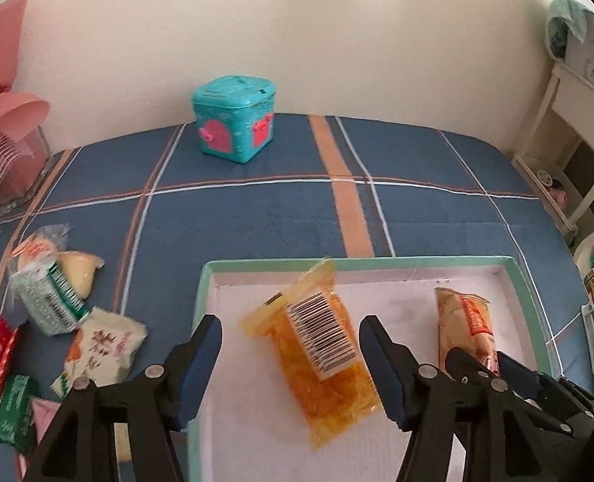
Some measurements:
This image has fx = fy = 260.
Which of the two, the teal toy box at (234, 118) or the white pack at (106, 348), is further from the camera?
the teal toy box
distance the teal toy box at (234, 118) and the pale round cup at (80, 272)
roughly 21.2 cm
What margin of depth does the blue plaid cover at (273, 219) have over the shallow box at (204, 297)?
roughly 6.9 cm
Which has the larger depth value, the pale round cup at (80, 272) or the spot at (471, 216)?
the spot at (471, 216)
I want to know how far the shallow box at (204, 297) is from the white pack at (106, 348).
roughly 8.9 cm
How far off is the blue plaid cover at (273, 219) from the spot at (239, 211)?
roughly 3.4 cm
